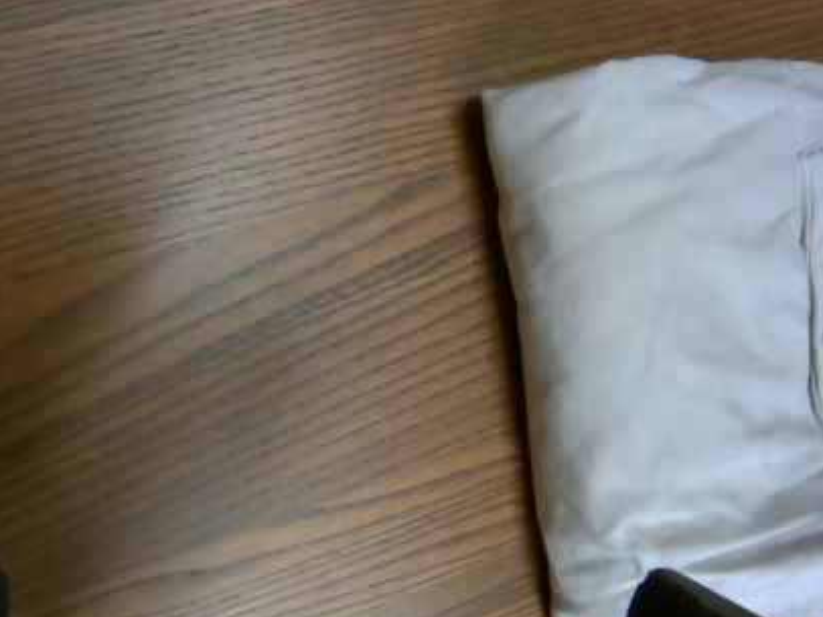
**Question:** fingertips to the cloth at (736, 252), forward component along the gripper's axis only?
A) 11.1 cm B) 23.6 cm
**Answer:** B

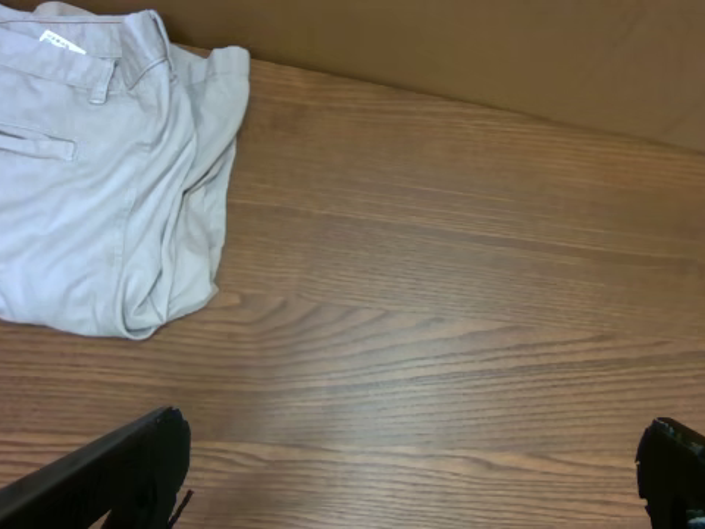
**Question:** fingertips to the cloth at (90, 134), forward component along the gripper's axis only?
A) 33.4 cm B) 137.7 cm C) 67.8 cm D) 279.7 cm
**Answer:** A

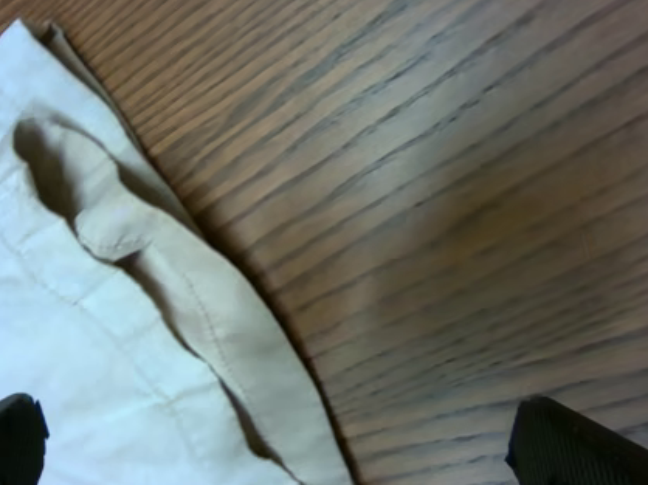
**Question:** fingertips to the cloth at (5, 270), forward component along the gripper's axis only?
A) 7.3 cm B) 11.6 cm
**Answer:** B

